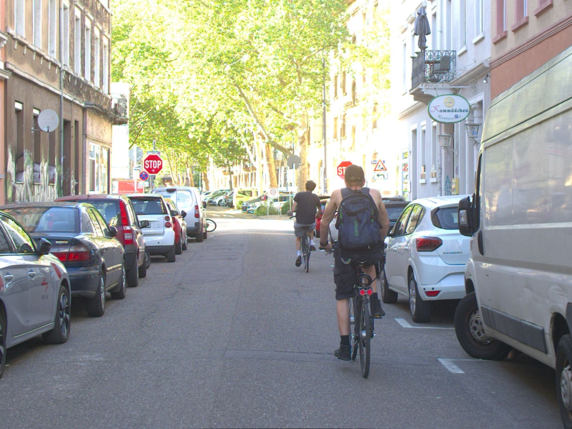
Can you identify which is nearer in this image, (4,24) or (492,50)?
(4,24)

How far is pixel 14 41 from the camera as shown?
95.9ft

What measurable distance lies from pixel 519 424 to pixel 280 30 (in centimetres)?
6317

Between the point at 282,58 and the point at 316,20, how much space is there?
3.26 meters

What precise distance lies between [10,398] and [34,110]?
23.8 meters

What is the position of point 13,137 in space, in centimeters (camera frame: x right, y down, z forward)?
(-658, -185, 2951)

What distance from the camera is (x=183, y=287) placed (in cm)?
2009

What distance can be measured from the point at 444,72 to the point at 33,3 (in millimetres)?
12273

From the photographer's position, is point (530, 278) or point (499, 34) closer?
point (530, 278)

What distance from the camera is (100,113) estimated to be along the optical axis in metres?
43.6

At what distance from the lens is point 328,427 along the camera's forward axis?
26.8ft

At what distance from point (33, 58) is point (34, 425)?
81.6ft

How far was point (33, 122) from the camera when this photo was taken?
106ft

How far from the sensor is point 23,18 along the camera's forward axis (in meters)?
30.7

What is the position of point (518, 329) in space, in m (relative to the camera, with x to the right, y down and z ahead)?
(1.83, 0.90, 9.68)

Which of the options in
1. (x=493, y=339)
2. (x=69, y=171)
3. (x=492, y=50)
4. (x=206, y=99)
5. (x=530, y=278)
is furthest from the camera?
(x=206, y=99)

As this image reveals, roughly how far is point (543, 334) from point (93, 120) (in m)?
35.6

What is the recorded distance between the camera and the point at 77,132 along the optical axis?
4040 cm

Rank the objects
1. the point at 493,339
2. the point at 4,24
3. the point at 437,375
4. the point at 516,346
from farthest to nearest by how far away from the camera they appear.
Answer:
the point at 4,24 → the point at 493,339 → the point at 437,375 → the point at 516,346

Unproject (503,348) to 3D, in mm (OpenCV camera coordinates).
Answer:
(2047, 1254, 11563)

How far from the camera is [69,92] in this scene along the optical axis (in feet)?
123

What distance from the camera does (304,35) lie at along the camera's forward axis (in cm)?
7255

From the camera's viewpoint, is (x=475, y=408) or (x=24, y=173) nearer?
(x=475, y=408)
